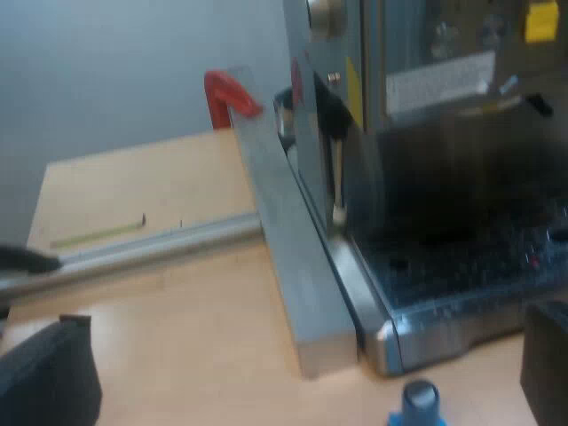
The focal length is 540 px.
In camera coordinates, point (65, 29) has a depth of 81cm.
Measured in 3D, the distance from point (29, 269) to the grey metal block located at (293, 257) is 28cm.
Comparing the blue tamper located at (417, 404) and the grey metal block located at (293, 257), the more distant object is the grey metal block.
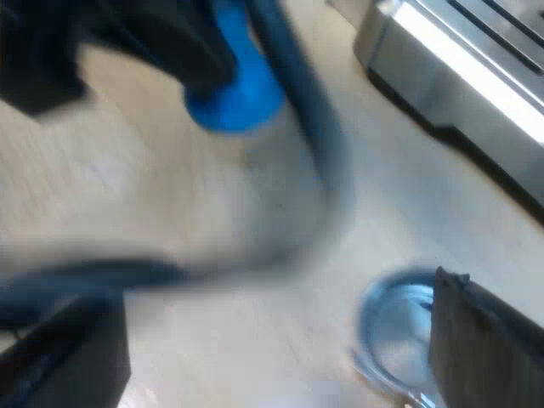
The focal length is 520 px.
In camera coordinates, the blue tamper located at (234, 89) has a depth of 24cm.
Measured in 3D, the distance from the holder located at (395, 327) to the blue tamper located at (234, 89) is 14cm.
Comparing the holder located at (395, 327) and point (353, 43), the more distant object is point (353, 43).
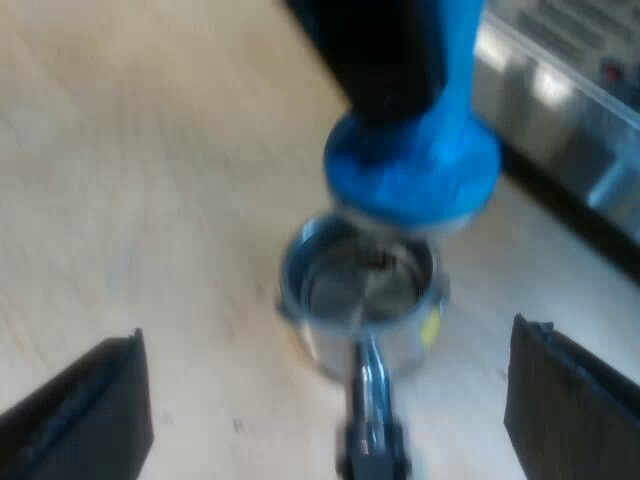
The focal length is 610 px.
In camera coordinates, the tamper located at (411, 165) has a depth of 17cm.
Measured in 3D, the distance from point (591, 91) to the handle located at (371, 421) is 16cm.
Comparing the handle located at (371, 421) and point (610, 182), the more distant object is point (610, 182).
